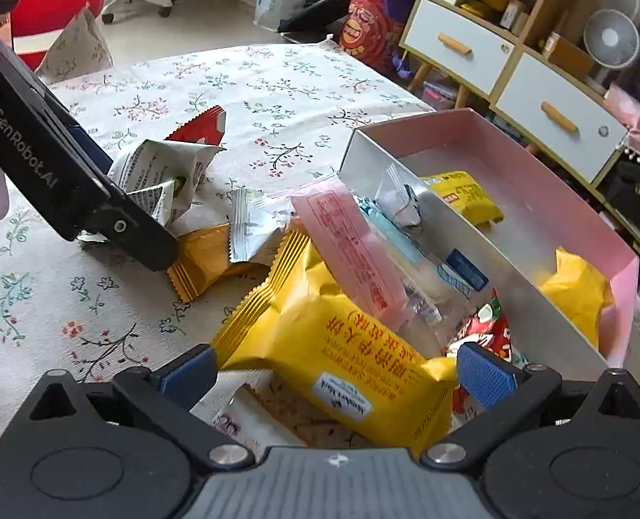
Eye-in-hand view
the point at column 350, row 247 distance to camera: 18 centimeters
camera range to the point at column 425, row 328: 20 centimeters
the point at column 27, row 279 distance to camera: 17 centimeters
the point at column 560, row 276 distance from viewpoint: 23 centimeters
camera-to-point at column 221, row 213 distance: 24 centimeters
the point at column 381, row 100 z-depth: 42 centimeters
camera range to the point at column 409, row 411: 12 centimeters
